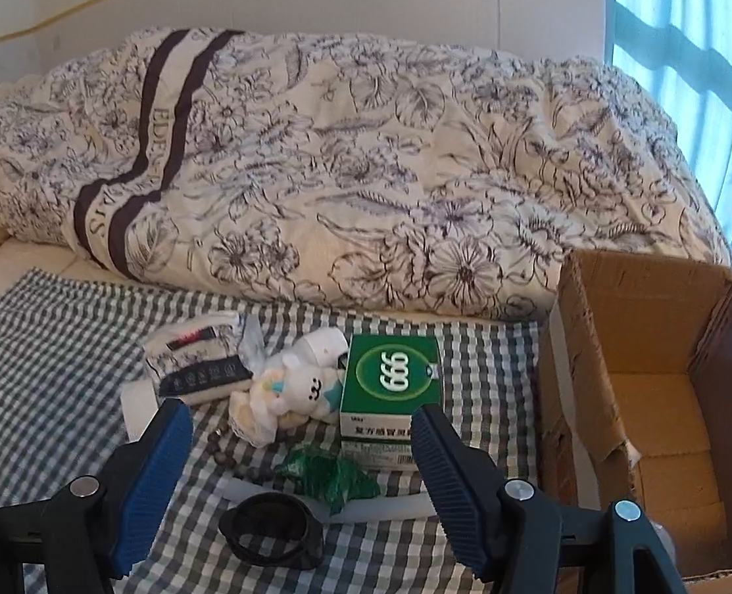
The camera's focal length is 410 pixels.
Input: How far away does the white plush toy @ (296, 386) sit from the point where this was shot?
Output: 33.7 centimetres.
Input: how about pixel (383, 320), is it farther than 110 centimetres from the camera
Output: No.
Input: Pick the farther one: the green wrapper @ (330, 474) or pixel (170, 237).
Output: Pixel (170, 237).
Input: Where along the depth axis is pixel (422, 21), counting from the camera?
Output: 93.4 centimetres.
